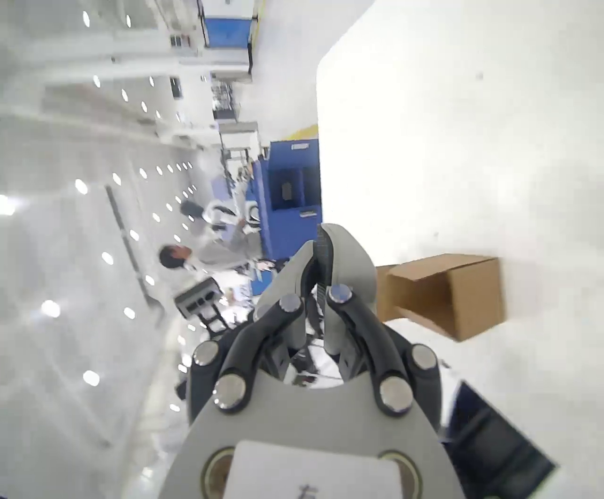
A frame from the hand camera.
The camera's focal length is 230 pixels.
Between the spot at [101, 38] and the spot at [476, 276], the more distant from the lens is the spot at [101, 38].
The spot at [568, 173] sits 19.3cm from the camera.
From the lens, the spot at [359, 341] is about 7.6cm away.
